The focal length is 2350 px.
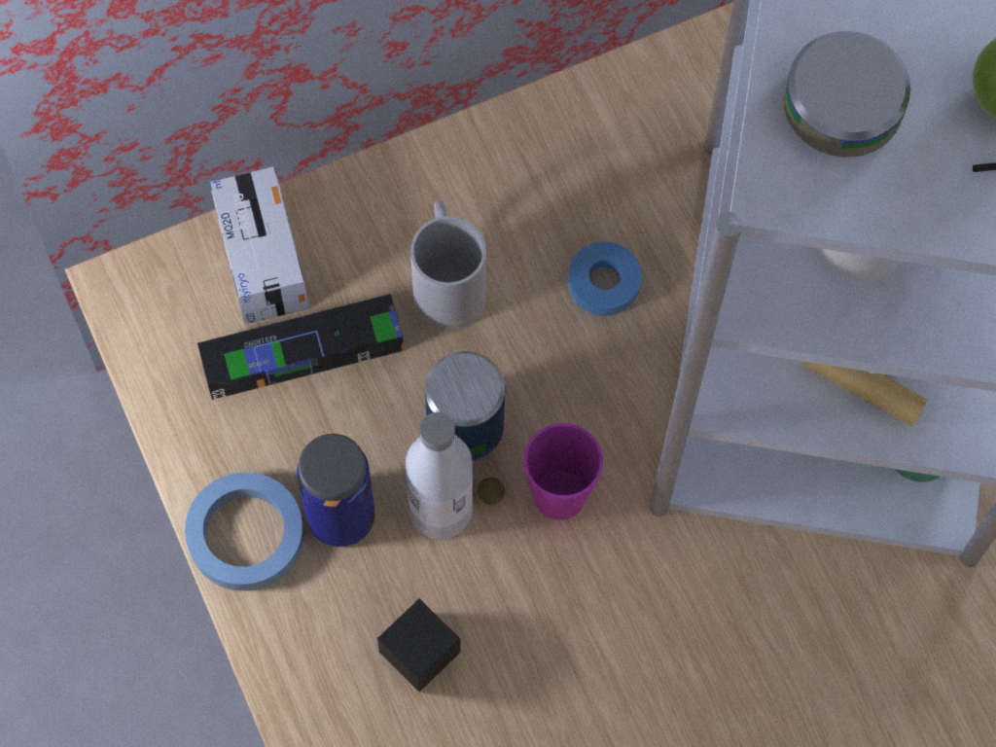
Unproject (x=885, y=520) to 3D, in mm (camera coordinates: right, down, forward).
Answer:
(366, 139, 2218)

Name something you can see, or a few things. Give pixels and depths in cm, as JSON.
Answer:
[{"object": "ball", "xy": [490, 490], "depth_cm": 221.5}]

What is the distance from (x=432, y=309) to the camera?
2.259 meters

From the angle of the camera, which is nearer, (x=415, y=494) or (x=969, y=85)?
(x=969, y=85)

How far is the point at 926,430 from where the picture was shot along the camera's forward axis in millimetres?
2025

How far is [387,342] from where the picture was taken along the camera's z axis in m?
2.260

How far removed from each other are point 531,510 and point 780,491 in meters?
0.237

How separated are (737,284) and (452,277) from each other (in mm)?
529

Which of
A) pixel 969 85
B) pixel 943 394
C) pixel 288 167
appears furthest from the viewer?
pixel 288 167

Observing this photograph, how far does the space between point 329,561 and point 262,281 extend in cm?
27.4

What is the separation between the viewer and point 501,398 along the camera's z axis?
7.089ft

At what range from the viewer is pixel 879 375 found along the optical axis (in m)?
2.016

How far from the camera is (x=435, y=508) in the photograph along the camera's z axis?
2.133 meters

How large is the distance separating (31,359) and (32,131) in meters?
0.682

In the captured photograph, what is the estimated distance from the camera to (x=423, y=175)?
7.739ft

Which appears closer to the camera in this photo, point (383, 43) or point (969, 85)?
point (969, 85)

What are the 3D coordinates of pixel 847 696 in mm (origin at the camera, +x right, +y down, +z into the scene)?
(324, 299, 2175)

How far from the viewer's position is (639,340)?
90.48 inches
